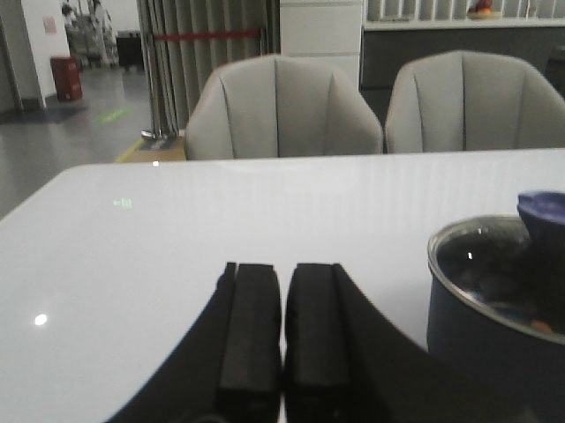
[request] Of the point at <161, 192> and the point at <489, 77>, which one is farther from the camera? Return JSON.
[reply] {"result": "point at <489, 77>"}
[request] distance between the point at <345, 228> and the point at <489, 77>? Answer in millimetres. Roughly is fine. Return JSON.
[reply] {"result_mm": 806}
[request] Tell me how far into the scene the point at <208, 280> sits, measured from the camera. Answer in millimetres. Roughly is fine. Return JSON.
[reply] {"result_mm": 479}
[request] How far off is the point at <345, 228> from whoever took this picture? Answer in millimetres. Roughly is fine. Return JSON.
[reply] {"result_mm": 588}
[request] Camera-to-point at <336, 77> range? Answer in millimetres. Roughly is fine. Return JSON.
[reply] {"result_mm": 1117}
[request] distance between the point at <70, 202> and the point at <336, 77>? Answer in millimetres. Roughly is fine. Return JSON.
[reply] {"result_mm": 711}
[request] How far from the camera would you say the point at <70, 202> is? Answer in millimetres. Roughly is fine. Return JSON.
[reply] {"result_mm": 688}
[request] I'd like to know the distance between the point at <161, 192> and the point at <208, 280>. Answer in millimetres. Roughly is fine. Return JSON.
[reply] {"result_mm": 287}
